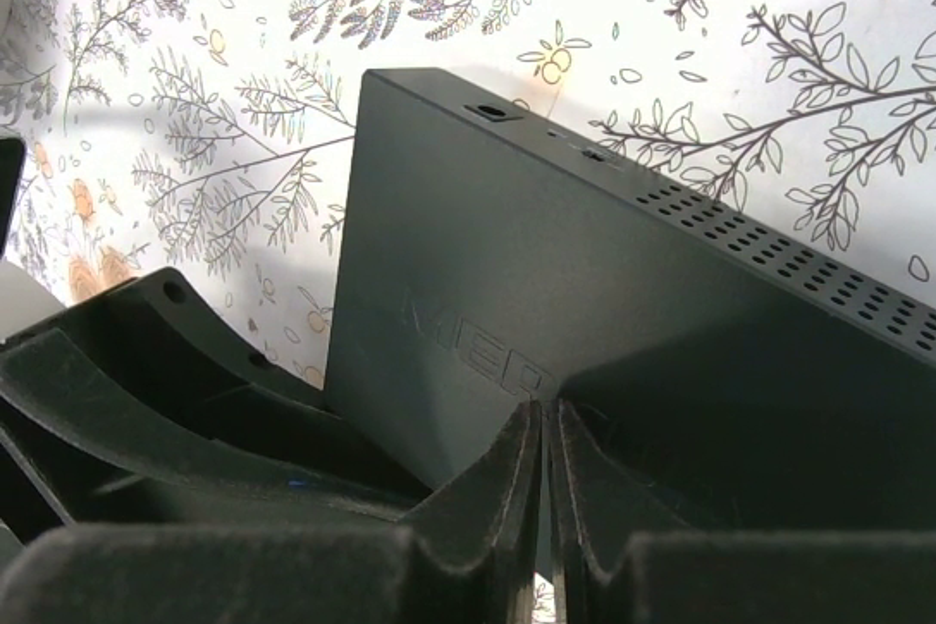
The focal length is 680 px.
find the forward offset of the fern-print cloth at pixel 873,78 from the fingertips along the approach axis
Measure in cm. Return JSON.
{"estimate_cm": 3.0}

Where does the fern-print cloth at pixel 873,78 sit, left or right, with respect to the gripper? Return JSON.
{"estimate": "right"}

